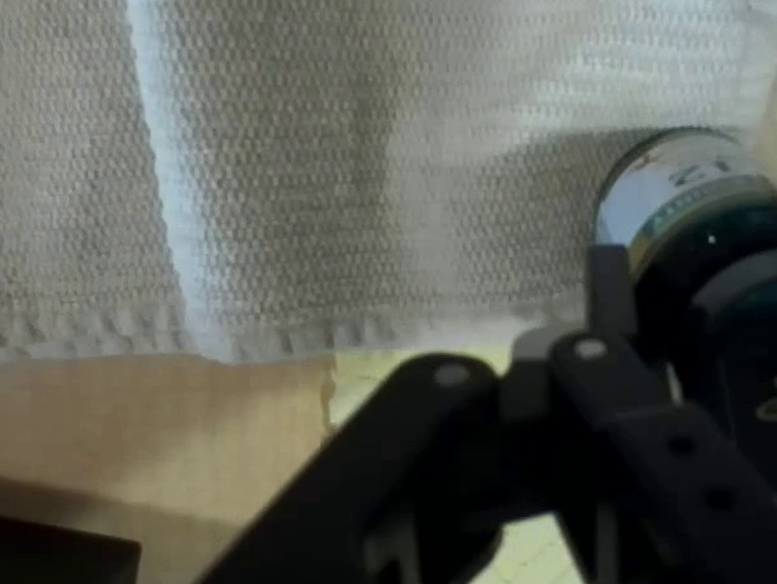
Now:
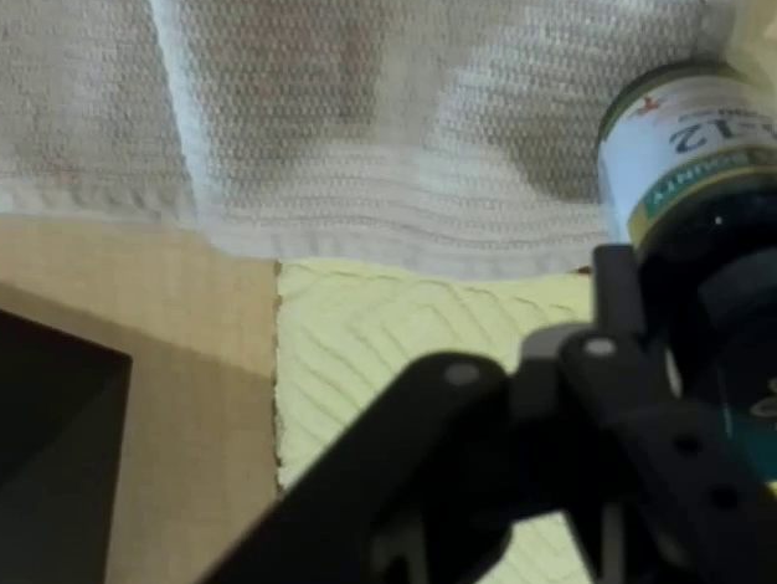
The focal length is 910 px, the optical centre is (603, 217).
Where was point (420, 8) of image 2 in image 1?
[437, 57]
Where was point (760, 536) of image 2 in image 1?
on the gripper
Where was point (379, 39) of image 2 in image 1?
[393, 96]
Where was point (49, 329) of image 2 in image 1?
out of view
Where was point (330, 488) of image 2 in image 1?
on the gripper
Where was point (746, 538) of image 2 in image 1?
on the gripper
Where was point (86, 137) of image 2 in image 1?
[46, 252]
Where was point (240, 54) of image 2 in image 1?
[241, 120]
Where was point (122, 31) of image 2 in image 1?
[95, 120]
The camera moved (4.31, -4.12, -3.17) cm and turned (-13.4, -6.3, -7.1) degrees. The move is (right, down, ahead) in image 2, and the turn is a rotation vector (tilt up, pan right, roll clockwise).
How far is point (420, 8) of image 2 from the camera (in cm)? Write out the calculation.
Match in image 1: (437, 57)
Lens distortion: small
Without the rotation = (437, 57) rotated by (13.4, 6.3, 7.1) degrees = (566, -187)
Disparity in y = -187 - 8 = -195 px
Pixels from centre = -187 - 217 = -404 px
Depth = (focal length * move down - pixels from centre * move ahead) / disparity = (910 * (-4.12) - (-404) * (-3.17)) / (-195) = (-3749.2 - 1280.68) / (-195) = -5029.88 / (-195) = 25.8 cm
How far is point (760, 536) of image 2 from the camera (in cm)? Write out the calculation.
Match in image 1: it moves with the camera, so can't triangulate
Depth by eye ≈ 8.3 cm
